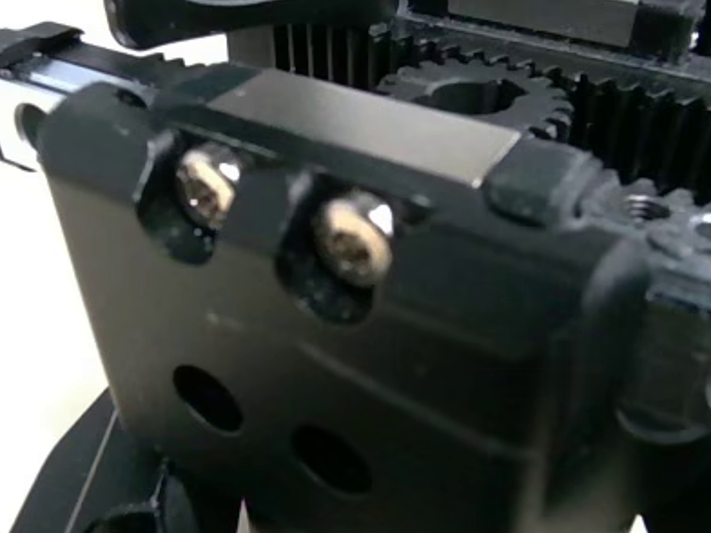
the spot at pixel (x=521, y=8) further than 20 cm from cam no
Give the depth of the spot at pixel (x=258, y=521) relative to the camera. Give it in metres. approximately 0.068 m
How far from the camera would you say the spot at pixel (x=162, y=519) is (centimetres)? approximately 6.1 cm
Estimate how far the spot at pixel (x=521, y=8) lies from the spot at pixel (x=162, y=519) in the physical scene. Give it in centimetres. approximately 6.1 cm
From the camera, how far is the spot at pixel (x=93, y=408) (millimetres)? approximately 69 mm
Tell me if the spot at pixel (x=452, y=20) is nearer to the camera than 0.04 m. no
